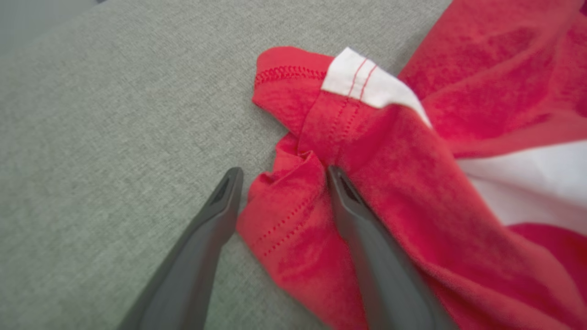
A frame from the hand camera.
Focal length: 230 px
Give the depth of the point at (283, 84) relative to the camera. Round it. Answer: approx. 10 centimetres
Give the depth of the point at (259, 156) relative to the camera. Round it. Answer: approx. 10 centimetres
Give the depth of the point at (334, 30) relative to the camera. Round it. Answer: approx. 13 centimetres
Give the depth of the point at (43, 135) relative to the camera. Round it. Answer: approx. 10 centimetres
